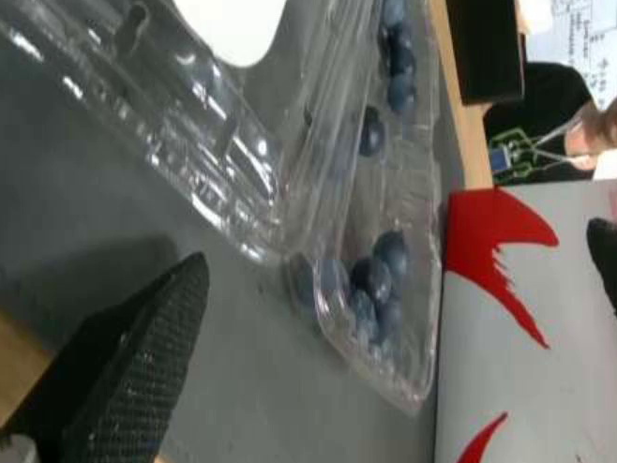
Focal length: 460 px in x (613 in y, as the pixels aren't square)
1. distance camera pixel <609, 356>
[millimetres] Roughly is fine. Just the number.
292
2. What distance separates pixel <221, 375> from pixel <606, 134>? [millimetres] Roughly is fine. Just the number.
1985
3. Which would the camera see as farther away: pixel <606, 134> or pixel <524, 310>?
pixel <606, 134>
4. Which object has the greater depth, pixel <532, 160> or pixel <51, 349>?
pixel <532, 160>
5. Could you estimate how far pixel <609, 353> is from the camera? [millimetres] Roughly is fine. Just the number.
293
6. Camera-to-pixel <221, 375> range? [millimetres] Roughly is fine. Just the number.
141
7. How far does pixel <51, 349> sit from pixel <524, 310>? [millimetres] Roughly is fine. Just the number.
323
